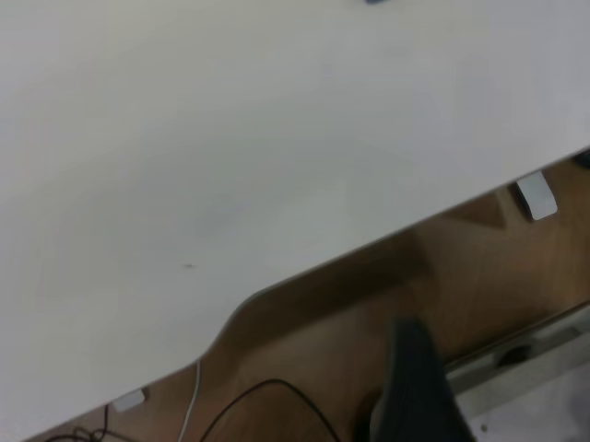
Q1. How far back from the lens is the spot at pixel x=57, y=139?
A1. 0.407 m

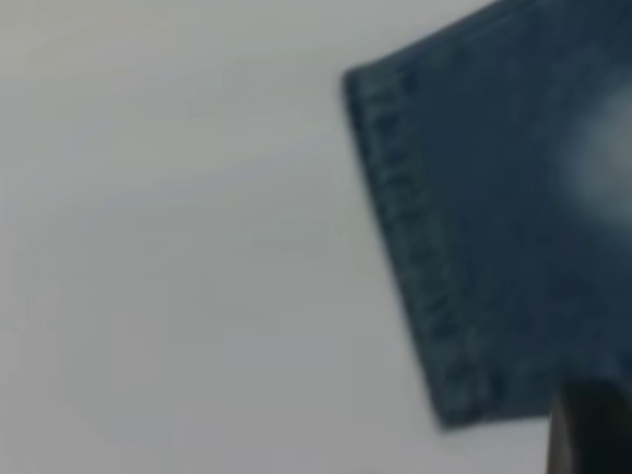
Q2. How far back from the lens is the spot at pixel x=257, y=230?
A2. 0.508 m

